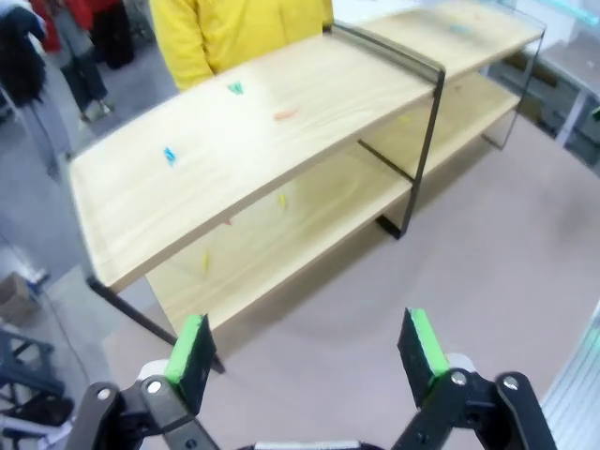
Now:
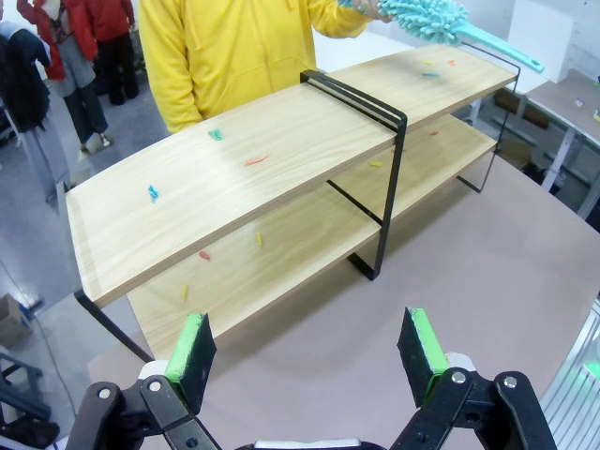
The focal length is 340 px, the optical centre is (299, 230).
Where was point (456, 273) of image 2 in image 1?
[482, 233]
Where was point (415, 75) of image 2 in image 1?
[443, 27]
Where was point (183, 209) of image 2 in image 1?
[205, 172]
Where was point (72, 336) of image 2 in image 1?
[82, 308]
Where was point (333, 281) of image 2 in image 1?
[357, 243]
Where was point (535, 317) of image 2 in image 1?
[560, 281]
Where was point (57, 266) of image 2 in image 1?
[63, 238]
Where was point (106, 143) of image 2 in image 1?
[106, 110]
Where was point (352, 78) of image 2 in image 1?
[381, 29]
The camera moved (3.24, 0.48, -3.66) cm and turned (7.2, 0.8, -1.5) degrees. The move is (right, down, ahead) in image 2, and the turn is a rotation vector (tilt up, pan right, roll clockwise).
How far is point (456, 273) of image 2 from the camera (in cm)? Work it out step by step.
Same point in image 1: (482, 233)
Lens distortion: too large to triangulate
Estimated depth ≈ 65.7 cm
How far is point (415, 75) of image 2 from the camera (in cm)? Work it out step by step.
Same point in image 1: (443, 27)
Lens distortion: too large to triangulate
Estimated depth ≈ 52.2 cm
